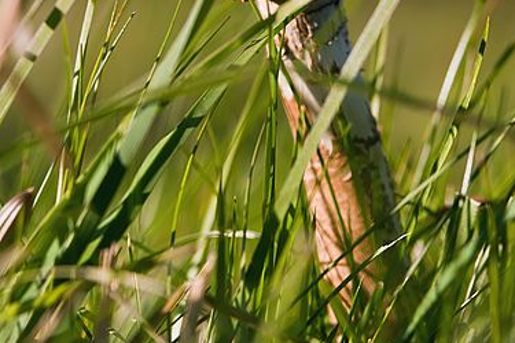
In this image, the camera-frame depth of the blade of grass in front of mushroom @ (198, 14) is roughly 286 mm.
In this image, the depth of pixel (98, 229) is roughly 292 mm.
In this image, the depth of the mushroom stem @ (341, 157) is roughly 359 mm.
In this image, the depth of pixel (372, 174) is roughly 358 mm.
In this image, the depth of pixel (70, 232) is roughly 293 mm.
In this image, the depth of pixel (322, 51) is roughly 355 mm.
